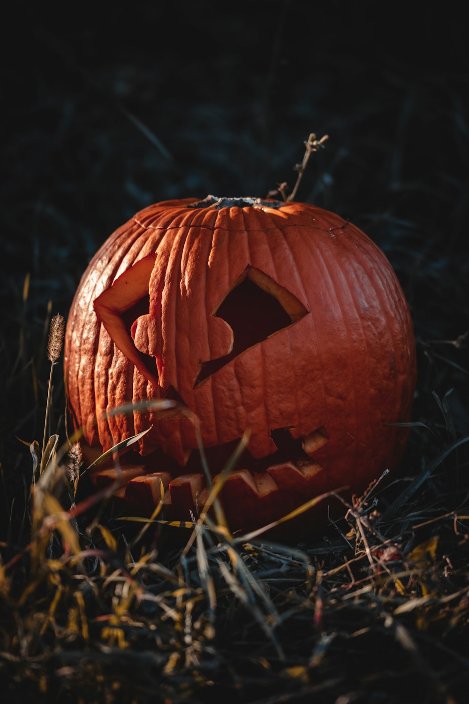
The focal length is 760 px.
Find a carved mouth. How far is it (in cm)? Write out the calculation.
Location: (238, 491)
Opposite edges: (97, 486), (325, 476)
Apparent size = sqrt((325 - 97)^2 + (486 - 476)^2) = 228 px
Physical size: about 19.2 cm
Depth = focal length * physical size / apparent size = 760 * 19.2 / 228 = 64.0 cm
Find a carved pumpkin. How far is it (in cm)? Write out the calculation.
Location: (242, 354)
Opposite edges: (70, 317), (413, 388)
Apparent size = sqrt((413 - 70)^2 + (388 - 317)^2) = 350 px
Physical size: about 29.4 cm
Depth = focal length * physical size / apparent size = 760 * 29.4 / 350 = 63.8 cm
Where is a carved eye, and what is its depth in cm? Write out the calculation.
Location: (253, 315)
Opposite edges: (195, 385), (280, 286)
Apparent size = sqrt((280 - 195)^2 + (385 - 286)^2) = 130 px
Physical size: about 11.1 cm
Depth = focal length * physical size / apparent size = 760 * 11.1 / 130 = 64.9 cm
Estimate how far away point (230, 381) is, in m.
0.606
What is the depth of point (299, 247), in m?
0.633
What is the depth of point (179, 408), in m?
0.615
